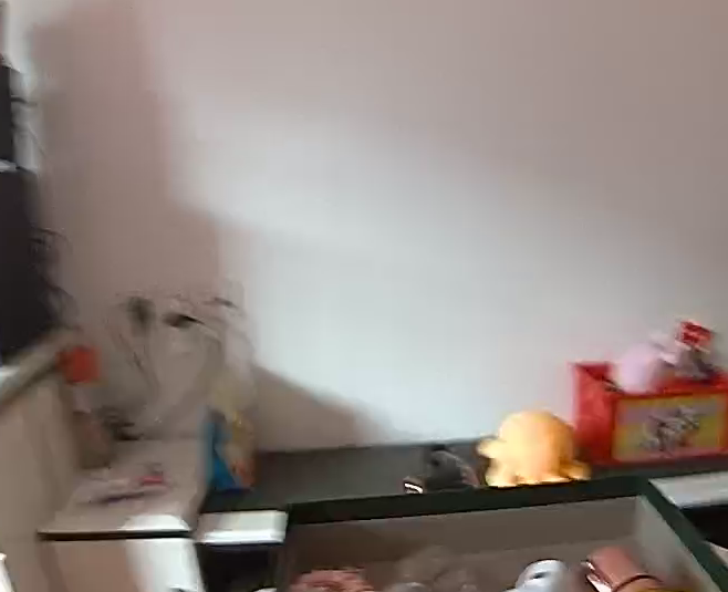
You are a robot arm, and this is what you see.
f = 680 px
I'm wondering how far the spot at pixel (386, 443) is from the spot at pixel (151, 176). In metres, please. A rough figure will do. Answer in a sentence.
The distance from the spot at pixel (151, 176) to the spot at pixel (386, 443) is 0.8 m.
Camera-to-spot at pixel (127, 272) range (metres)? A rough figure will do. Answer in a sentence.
In this image, the depth of the spot at pixel (127, 272) is roughly 1.4 m.
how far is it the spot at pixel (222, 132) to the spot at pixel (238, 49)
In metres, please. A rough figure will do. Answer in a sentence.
The distance from the spot at pixel (222, 132) to the spot at pixel (238, 49) is 0.2 m.
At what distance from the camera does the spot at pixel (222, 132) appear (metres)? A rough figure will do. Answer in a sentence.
The camera depth at the spot at pixel (222, 132) is 1.4 m.
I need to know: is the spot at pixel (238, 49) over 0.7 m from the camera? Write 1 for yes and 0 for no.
1
